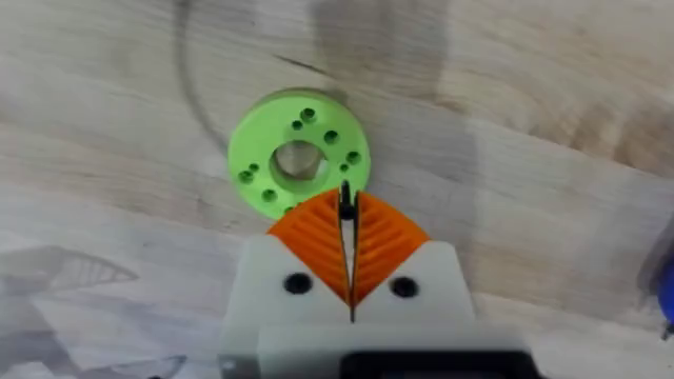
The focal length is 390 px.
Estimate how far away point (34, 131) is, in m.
0.245
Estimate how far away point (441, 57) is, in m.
0.228
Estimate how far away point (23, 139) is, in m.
0.247
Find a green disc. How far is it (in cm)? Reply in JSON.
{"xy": [296, 115], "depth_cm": 22.2}
